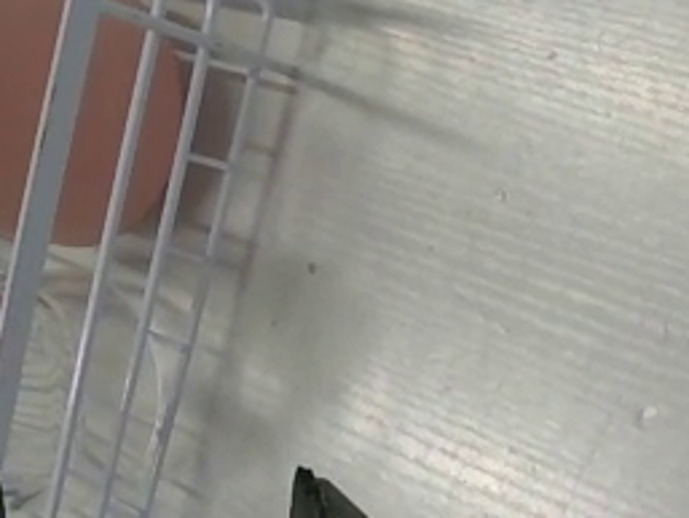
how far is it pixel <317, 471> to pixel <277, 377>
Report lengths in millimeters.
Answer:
33 millimetres.
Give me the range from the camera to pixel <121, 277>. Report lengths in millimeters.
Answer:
376 millimetres.
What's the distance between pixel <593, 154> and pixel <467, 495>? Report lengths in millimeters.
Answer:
101 millimetres.
